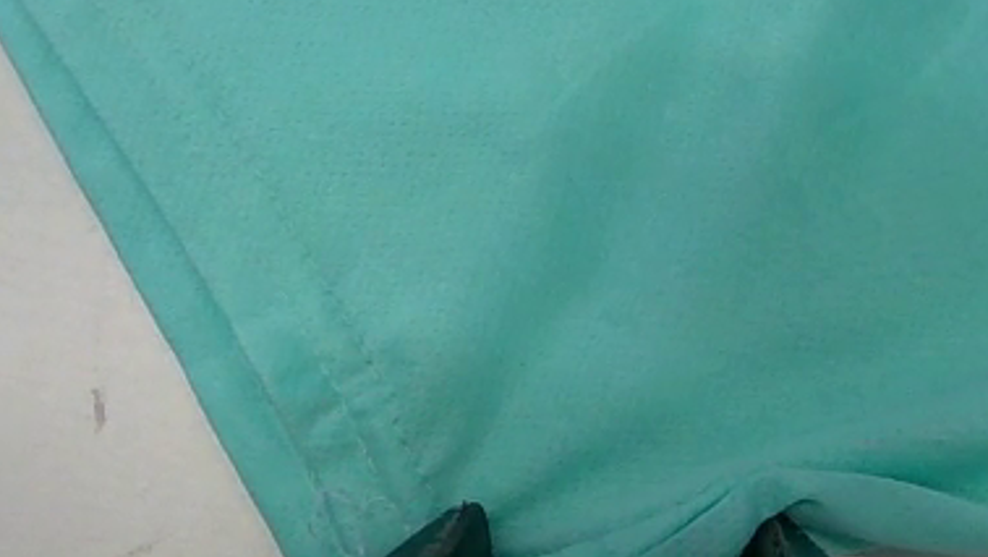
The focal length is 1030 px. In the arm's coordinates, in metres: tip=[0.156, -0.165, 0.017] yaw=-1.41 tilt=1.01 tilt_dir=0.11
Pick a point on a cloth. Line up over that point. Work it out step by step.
Cloth: at (641, 152)
Going straight down, the gripper lands at: (616, 506)
Gap right in the picture ≈ 0.004 m
Gap up in the picture ≈ 0.053 m
Picture right, in the arm's axes = (cos(yaw), sin(yaw)) = (cos(-1.41), sin(-1.41)) = (0.160, -0.987)
Picture up, in the arm's axes = (-sin(yaw), cos(yaw)) = (0.987, 0.160)
Move = gap right × picture right + gap up × picture up = 0.004 × (0.160, -0.987) + 0.053 × (0.987, 0.160) = (0.053, 0.005) m
New position = tip + move = (0.156, -0.165) + (0.053, 0.005) = (0.209, -0.160) m
Length of the move = √(0.053² + 0.005²) = 0.053 m
Already lined up (within 0.02 m)? 0.053 ≥ 0.02, so no
